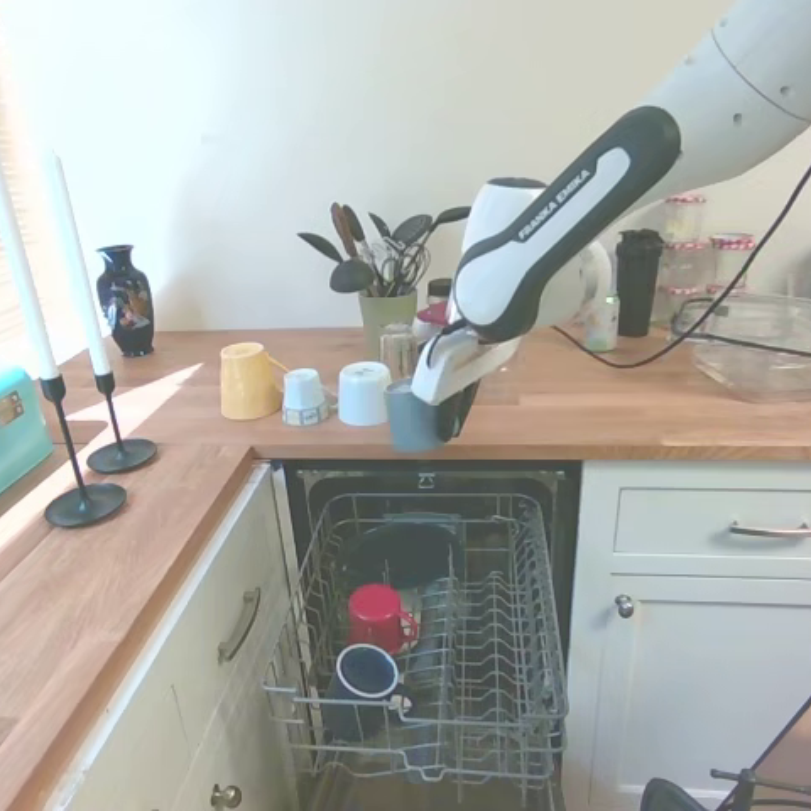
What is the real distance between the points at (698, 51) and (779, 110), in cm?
7.7
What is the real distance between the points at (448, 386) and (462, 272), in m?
0.179
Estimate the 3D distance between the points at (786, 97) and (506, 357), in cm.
46.7
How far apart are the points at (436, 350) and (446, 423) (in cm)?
16.3
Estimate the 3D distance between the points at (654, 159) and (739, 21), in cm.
10.4
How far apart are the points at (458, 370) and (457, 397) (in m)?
0.066
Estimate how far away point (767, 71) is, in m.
0.475
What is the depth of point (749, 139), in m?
0.509
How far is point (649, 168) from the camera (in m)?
0.524
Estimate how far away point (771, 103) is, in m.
0.491
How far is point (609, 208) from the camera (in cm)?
55.1
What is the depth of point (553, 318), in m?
0.676
